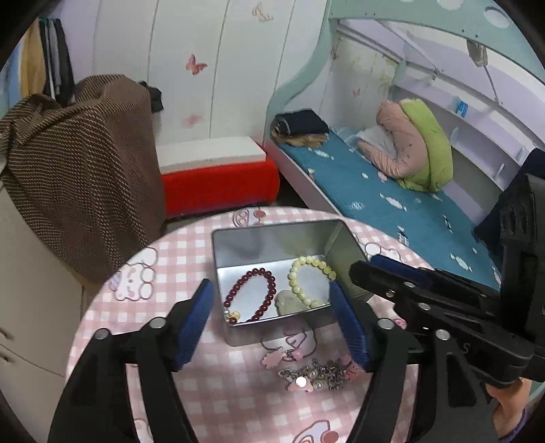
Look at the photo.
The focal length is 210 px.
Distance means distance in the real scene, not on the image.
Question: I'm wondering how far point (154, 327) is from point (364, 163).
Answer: 56.5 inches

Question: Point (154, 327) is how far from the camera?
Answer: 2.7 inches

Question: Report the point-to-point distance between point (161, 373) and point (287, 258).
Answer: 8.6 inches

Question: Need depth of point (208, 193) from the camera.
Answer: 44.5 inches

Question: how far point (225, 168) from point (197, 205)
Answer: 10.5 inches

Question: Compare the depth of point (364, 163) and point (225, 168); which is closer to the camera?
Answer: Point (225, 168)

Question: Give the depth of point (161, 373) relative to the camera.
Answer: 1.9 inches

